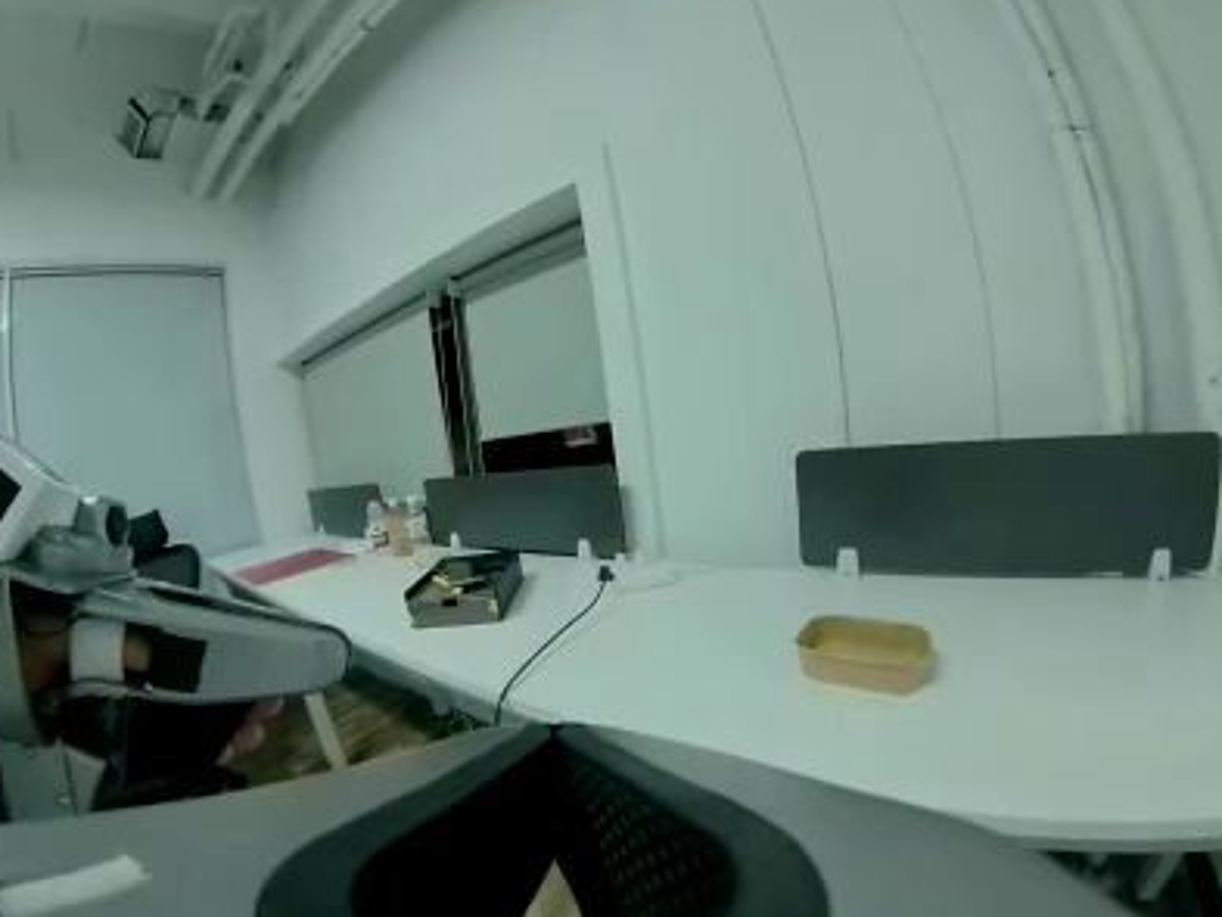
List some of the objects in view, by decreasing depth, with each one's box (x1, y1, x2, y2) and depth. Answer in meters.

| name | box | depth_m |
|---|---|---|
| dark gray desk divider | [308, 485, 382, 538] | 2.173 |
| dark gray desk divider | [426, 466, 628, 560] | 1.336 |
| black tray | [404, 553, 522, 628] | 0.971 |
| brown rectangular container | [796, 615, 936, 696] | 0.572 |

